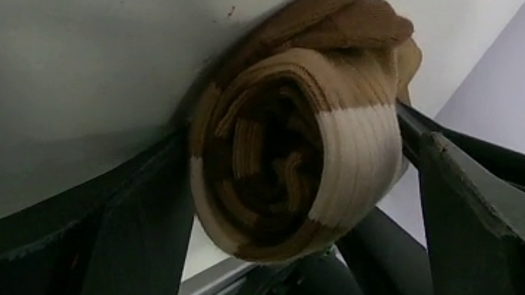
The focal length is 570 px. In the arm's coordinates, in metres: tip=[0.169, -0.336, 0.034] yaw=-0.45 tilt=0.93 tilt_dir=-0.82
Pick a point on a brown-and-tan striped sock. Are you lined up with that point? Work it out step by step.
Brown-and-tan striped sock: at (295, 132)
Where the gripper would land if lowered straight down: (238, 85)
Offset right in the picture ≈ -0.003 m
Offset up in the picture ≈ 0.017 m (measured in the arm's xy plane; from this camera angle, the point appears below the landing spot)
Picture right, in the arm's axes = (cos(yaw), sin(yaw)) = (cos(-0.45), sin(-0.45)) = (0.900, -0.435)
Picture up, in the arm's axes = (-sin(yaw), cos(yaw)) = (0.435, 0.900)
Move = offset right × picture right + offset up × picture up = -0.003 × (0.900, -0.435) + 0.017 × (0.435, 0.900) = (0.005, 0.017) m
Goal = tip + move = (0.169, -0.336) + (0.005, 0.017) = (0.174, -0.319) m
Distance to move = √(0.005² + 0.017²) = 0.018 m
Lined up (within 0.02 m)? 0.018 < 0.02, so yes
